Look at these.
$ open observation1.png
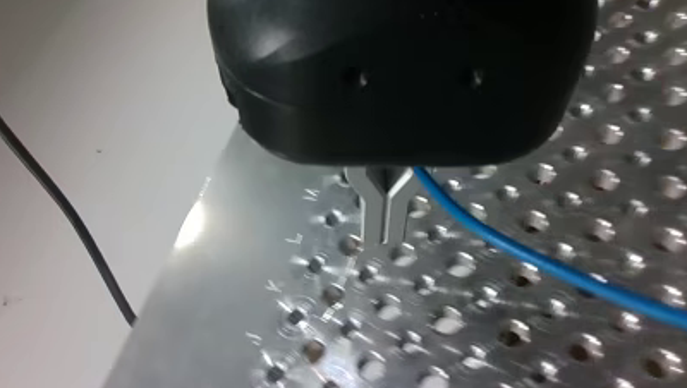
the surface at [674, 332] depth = 15 centimetres
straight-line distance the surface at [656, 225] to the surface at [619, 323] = 4 centimetres
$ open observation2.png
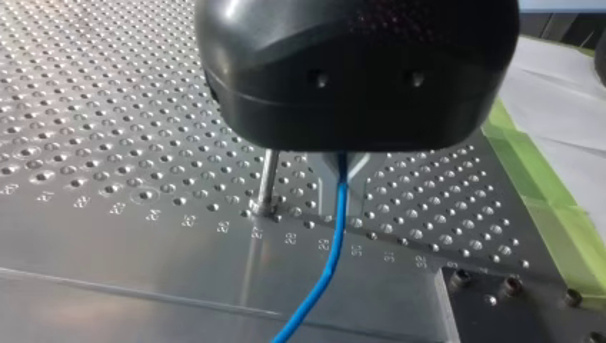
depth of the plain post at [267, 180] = 26 centimetres
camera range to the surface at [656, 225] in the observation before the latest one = 17 centimetres
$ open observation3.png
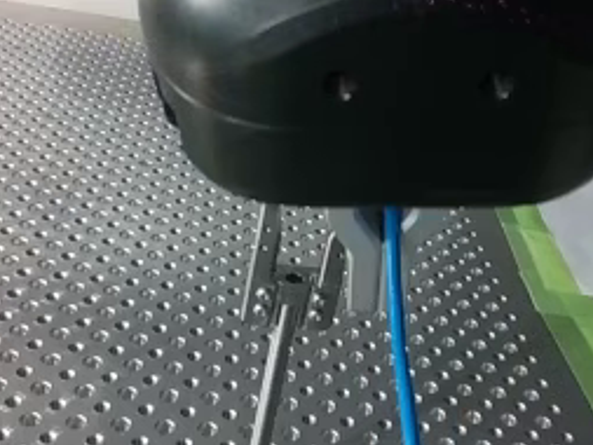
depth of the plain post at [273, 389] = 27 centimetres
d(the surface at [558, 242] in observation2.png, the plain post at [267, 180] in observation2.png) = 21 centimetres
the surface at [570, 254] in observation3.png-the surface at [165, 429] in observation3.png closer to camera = The surface at [165, 429] in observation3.png
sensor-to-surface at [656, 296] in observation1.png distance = 16 centimetres
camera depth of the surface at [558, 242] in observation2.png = 30 centimetres
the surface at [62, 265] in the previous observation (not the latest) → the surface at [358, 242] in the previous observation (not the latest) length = 16 centimetres
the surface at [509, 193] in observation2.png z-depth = 34 centimetres
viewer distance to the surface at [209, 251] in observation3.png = 47 centimetres
